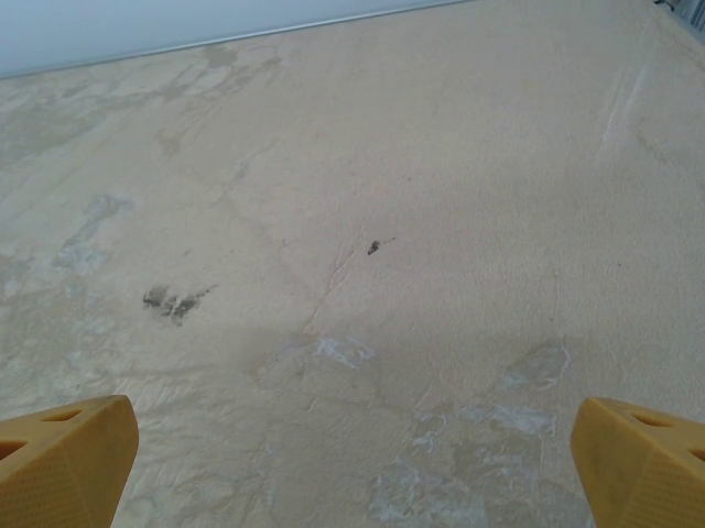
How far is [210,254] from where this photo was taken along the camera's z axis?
220 millimetres

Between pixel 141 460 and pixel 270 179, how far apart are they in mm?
154

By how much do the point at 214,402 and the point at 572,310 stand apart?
0.147m

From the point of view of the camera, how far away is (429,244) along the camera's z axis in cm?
20.4

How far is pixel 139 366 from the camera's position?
0.185m

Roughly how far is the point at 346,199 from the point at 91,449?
0.171 m

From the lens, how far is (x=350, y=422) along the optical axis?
15.8 cm

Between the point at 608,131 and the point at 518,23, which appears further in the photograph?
the point at 518,23

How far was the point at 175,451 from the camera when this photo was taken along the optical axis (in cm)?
16.0

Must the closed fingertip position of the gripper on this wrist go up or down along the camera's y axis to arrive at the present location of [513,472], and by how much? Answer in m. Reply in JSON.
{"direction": "down", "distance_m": 0.035}

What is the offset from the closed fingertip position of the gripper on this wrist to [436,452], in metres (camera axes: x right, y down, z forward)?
(0.029, 0.032, 0.054)

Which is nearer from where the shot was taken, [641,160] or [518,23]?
[641,160]

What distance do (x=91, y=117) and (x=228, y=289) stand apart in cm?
22.0

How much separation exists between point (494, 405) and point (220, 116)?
0.832 ft

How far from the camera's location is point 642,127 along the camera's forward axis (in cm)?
23.4

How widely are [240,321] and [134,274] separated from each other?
0.069 m

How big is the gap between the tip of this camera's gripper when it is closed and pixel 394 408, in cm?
7.0

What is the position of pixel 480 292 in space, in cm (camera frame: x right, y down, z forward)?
(5.6, 1.3, 18.4)

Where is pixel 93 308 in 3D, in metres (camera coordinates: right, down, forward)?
(-0.125, 0.023, 0.209)

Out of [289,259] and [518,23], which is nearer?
[289,259]

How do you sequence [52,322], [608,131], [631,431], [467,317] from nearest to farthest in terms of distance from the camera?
[631,431]
[467,317]
[52,322]
[608,131]

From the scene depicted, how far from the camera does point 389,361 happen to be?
6.73 inches

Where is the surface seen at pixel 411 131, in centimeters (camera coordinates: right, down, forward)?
(3.7, -7.8, 25.9)

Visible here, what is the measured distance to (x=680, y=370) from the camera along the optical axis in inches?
6.02

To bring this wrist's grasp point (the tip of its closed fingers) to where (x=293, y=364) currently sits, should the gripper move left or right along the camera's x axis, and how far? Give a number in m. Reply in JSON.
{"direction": "left", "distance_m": 0.024}

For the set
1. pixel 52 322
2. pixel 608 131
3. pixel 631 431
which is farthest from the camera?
pixel 608 131

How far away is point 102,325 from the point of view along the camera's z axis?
0.202 metres
